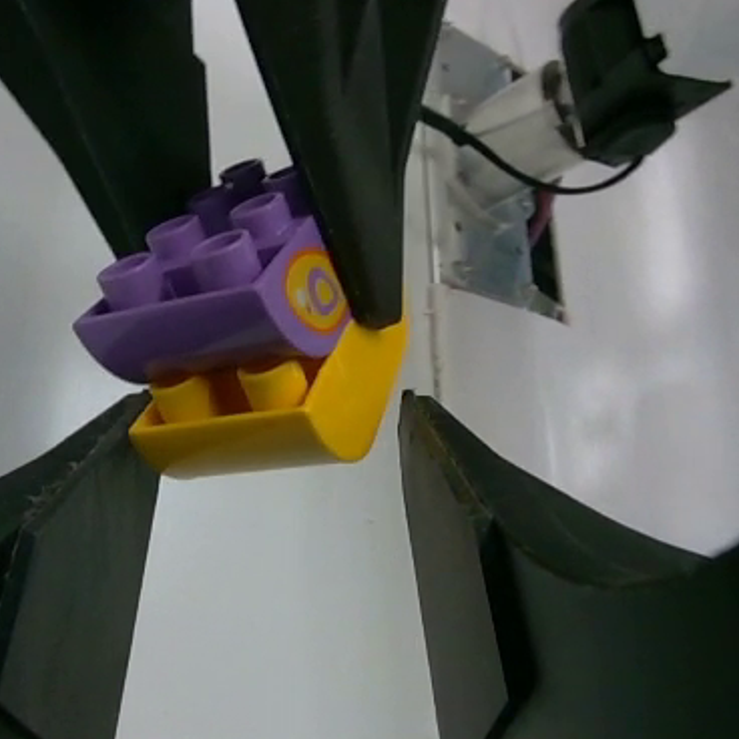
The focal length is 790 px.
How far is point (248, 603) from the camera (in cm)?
34.3
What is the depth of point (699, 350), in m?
0.666
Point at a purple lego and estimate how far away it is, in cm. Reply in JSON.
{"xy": [231, 286], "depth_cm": 10.8}
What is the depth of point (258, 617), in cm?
34.4
